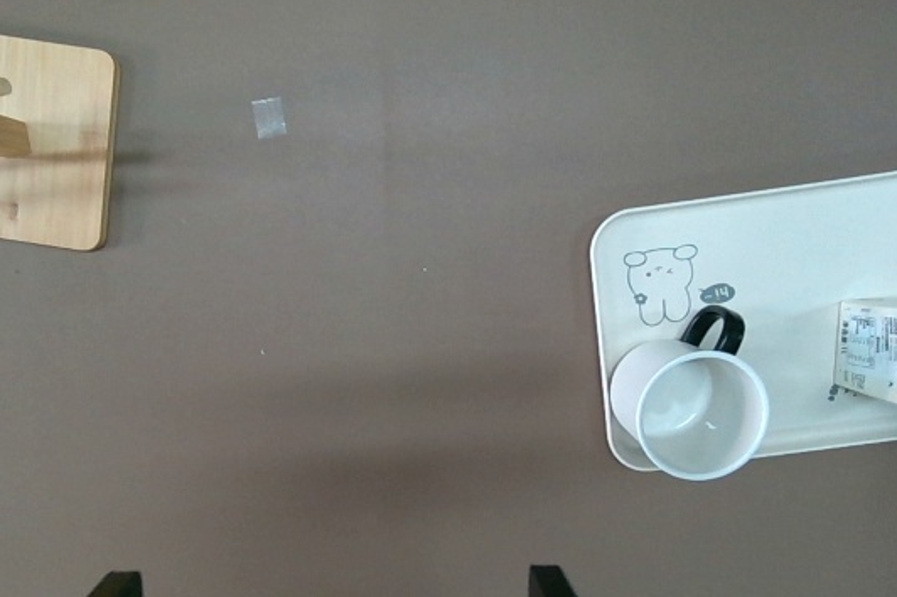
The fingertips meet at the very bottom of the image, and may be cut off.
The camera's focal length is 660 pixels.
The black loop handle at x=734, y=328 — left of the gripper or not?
no

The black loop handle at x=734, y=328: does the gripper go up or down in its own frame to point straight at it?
up

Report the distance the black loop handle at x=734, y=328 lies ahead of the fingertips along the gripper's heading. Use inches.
12.6

